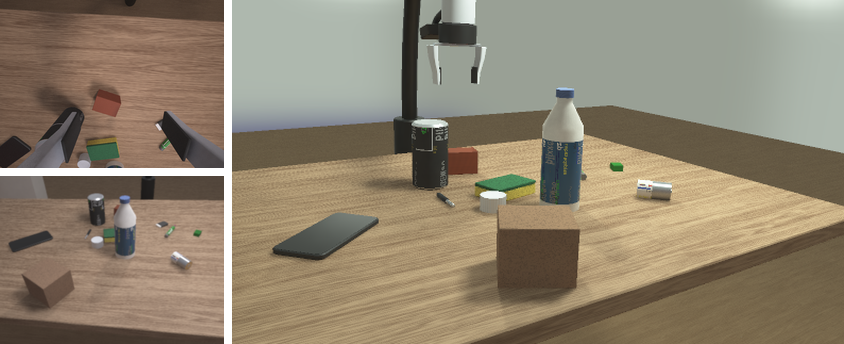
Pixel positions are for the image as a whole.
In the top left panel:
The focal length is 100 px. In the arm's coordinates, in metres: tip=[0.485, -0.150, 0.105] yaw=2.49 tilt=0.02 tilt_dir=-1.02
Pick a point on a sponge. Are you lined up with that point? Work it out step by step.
Sponge: pixel (103, 149)
Spot straight below the gripper: (116, 78)
Gap right in the image ≈ -0.042 m
Gap up in the image ≈ -0.222 m
Image right, in the arm's axes = (cos(yaw), sin(yaw)) = (cos(2.49), sin(2.49)) = (-0.795, 0.606)
Image up, in the arm's axes = (-sin(yaw), cos(yaw)) = (-0.606, -0.795)
Move = gap right × image right + gap up × image up = -0.042 × (-0.795, 0.606) + (-0.222) × (-0.606, -0.795) = (0.168, 0.151) m
Target = tip + move = (0.485, -0.150) + (0.168, 0.151) = (0.653, 0.001) m
Distance to move = √(0.168² + 0.151²) = 0.226 m
Lined up (within 0.02 m)? 0.226 ≥ 0.02, so no
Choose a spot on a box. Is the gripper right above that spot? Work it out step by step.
Box: pixel (107, 103)
Spot straight below the gripper: (116, 78)
Gap right in the image ≈ -0.024 m
Gap up in the image ≈ -0.050 m
Image right, in the arm's axes = (cos(yaw), sin(yaw)) = (cos(2.49), sin(2.49)) = (-0.795, 0.606)
Image up, in the arm's axes = (-sin(yaw), cos(yaw)) = (-0.606, -0.795)
Move = gap right × image right + gap up × image up = -0.024 × (-0.795, 0.606) + (-0.050) × (-0.606, -0.795) = (0.049, 0.025) m
Target = tip + move = (0.485, -0.150) + (0.049, 0.025) = (0.534, -0.125) m
Distance to move = √(0.049² + 0.025²) = 0.055 m
Lined up (within 0.02 m)? 0.055 ≥ 0.02, so no
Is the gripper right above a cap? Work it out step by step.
Cap: pixel (84, 161)
Spot straight below the gripper: (116, 78)
Gap right in the image ≈ -0.106 m
Gap up in the image ≈ -0.276 m
Image right, in the arm's axes = (cos(yaw), sin(yaw)) = (cos(2.49), sin(2.49)) = (-0.795, 0.606)
Image up, in the arm's axes = (-sin(yaw), cos(yaw)) = (-0.606, -0.795)
Move = gap right × image right + gap up × image up = -0.106 × (-0.795, 0.606) + (-0.276) × (-0.606, -0.795) = (0.252, 0.155) m
Target = tip + move = (0.485, -0.150) + (0.252, 0.155) = (0.737, 0.005) m
Distance to move = √(0.252² + 0.155²) = 0.296 m
Lined up (within 0.02 m)? 0.296 ≥ 0.02, so no
